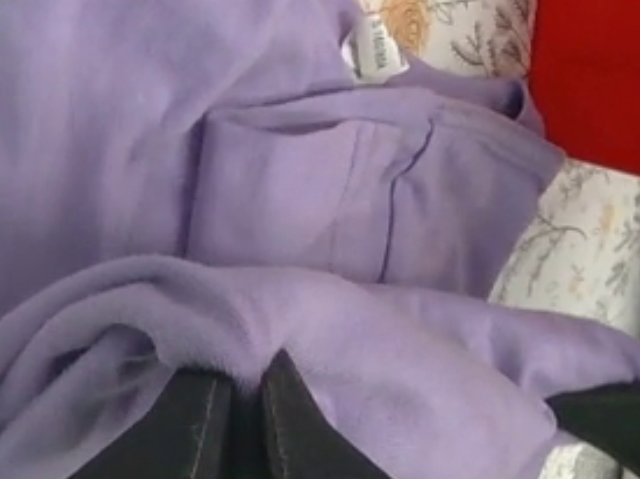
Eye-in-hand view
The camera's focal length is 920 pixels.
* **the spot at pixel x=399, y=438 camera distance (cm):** 20.9
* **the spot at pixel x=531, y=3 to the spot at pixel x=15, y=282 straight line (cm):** 25.2
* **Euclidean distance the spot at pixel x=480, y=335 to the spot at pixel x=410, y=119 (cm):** 7.1
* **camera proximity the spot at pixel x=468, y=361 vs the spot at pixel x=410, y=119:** spot at pixel x=468, y=361
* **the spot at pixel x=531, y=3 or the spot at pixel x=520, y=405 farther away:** spot at pixel x=531, y=3
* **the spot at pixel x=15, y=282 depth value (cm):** 19.6
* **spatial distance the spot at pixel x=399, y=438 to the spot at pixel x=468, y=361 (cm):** 3.5
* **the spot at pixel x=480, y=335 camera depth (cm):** 27.1
